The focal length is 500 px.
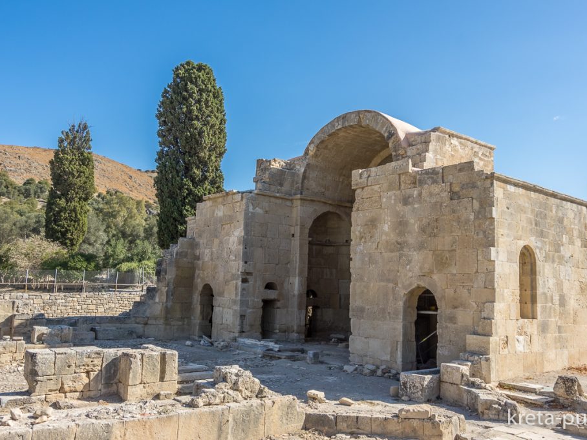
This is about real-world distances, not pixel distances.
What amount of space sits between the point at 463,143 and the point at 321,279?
6679 millimetres

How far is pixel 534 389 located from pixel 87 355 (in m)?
7.16

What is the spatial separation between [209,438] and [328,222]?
37.7 ft

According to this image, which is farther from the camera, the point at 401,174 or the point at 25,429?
the point at 401,174

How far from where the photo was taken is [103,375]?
7.54 m

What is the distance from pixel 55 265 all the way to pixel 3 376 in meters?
20.8

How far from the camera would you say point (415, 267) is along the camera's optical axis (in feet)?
33.9

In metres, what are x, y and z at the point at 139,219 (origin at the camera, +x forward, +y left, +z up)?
(46.87, 14.17, 0.06)

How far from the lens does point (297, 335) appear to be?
14.8m

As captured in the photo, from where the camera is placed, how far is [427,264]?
10.1 meters

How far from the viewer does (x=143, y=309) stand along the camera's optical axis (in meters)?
15.9

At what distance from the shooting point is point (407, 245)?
34.5ft

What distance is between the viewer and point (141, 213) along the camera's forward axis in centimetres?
5200

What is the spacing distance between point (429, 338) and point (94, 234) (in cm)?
3376

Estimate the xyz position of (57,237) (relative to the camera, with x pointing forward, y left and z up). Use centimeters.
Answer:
(3105, 1440, -106)

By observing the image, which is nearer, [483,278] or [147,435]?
[147,435]

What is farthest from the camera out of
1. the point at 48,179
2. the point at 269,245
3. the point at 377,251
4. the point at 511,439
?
the point at 48,179

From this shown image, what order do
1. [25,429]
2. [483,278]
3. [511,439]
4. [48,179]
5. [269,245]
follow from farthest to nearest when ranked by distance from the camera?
1. [48,179]
2. [269,245]
3. [483,278]
4. [511,439]
5. [25,429]

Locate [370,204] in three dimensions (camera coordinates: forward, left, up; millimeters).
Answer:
(11400, -1742, 352)

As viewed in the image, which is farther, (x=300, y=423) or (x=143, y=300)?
(x=143, y=300)

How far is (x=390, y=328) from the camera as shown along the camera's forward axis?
1054 cm

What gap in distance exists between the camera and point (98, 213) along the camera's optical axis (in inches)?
1799

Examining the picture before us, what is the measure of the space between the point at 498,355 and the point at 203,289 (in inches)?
378
